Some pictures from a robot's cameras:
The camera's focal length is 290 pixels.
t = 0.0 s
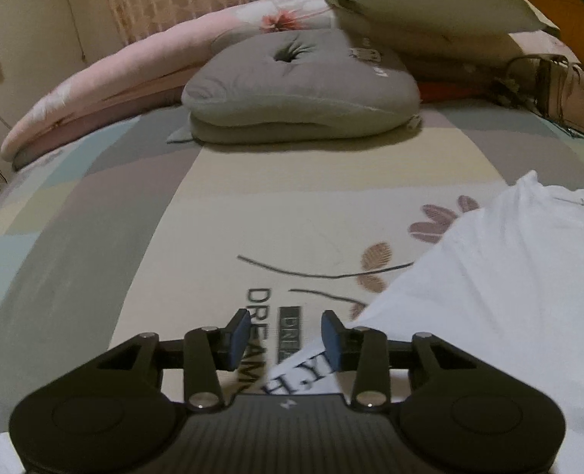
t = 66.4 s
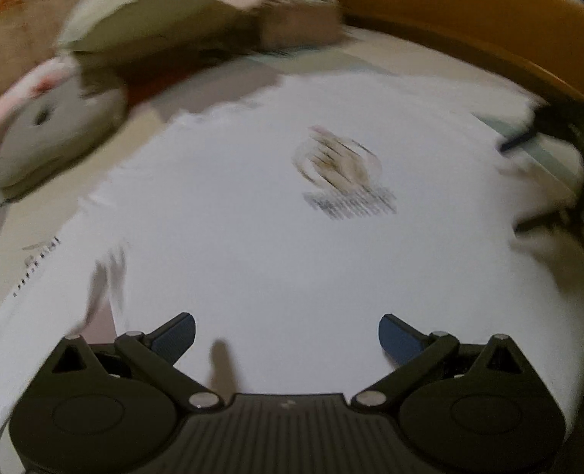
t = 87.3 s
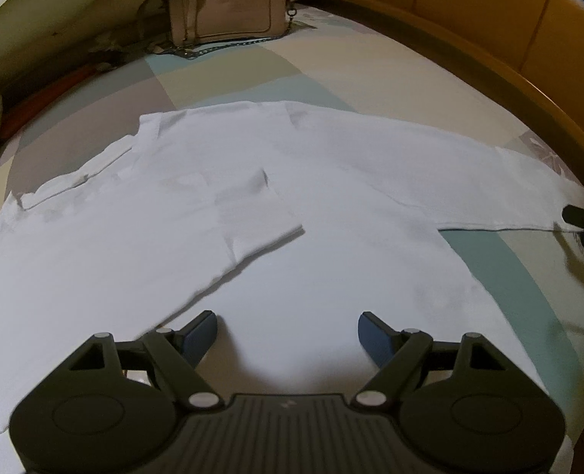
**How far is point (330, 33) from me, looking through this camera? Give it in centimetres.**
44.2 cm.

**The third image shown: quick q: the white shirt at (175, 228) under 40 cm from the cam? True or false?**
True.

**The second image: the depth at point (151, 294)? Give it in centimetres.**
19.7 cm.

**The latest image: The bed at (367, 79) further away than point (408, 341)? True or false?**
True.

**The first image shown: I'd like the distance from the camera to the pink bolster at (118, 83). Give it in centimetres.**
49.8 cm.

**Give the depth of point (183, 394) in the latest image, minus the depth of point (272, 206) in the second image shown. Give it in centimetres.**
-18.0 cm.

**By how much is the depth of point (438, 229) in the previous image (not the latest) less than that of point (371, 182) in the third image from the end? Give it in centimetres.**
4.5 cm.

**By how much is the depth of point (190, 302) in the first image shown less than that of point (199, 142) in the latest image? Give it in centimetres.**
5.4 cm.

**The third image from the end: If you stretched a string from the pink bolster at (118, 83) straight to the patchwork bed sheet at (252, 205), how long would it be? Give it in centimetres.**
55.0 cm.

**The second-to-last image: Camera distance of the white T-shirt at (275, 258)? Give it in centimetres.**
20.8 cm.

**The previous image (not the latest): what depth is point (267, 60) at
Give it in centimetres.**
52.4 cm.

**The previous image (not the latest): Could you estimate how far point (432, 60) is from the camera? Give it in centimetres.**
50.8 cm.

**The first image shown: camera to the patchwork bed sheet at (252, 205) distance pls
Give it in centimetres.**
25.0 cm.

